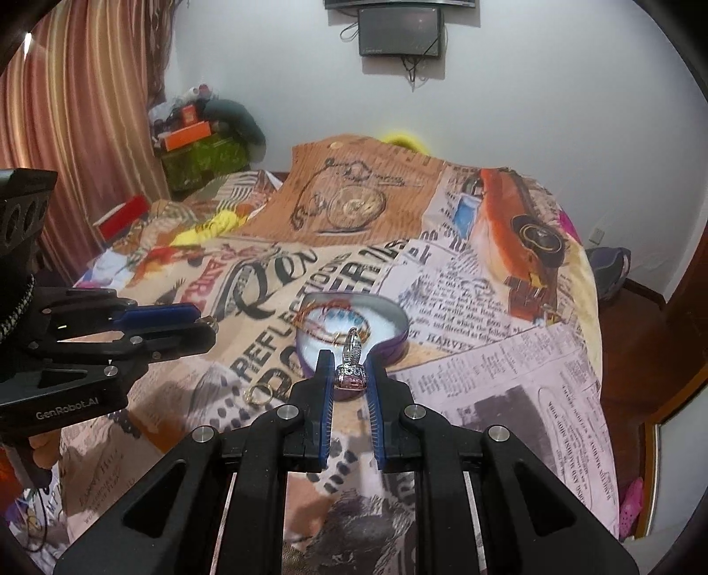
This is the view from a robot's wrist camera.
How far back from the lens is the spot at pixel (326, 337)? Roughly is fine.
It's 24 centimetres away.
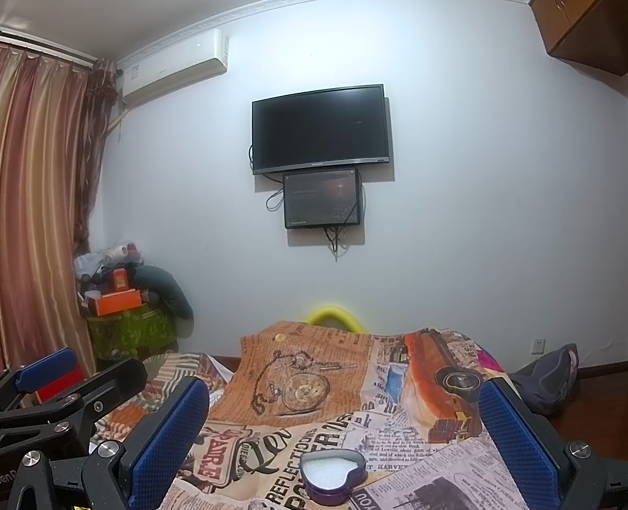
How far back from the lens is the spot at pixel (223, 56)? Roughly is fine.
It's 171 centimetres away.
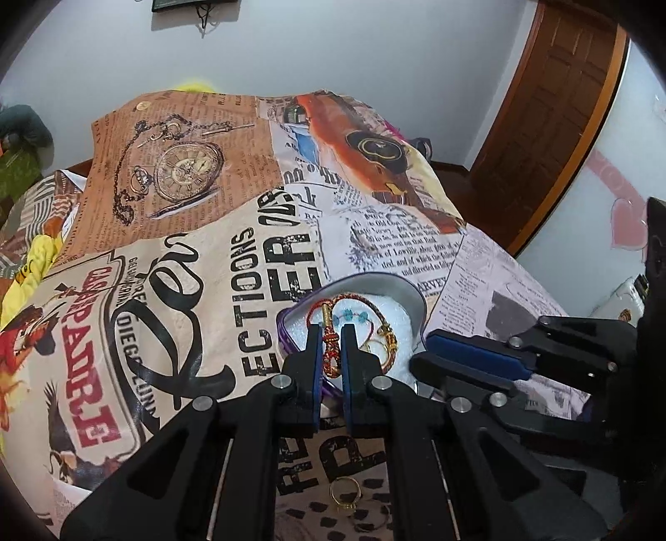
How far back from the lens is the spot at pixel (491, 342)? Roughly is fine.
It's 11 centimetres away.
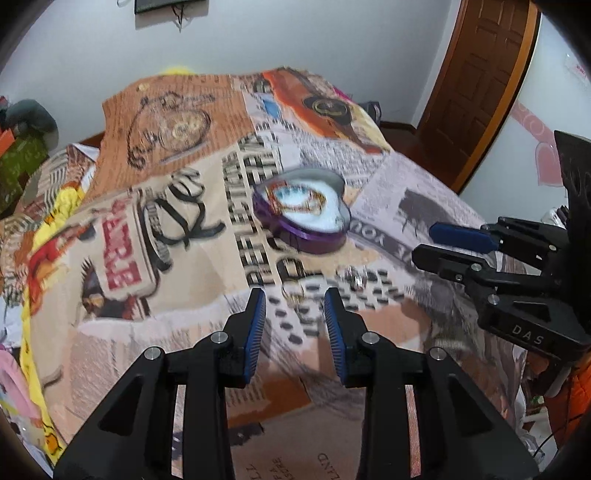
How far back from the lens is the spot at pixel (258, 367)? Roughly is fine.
It's 13 centimetres away.
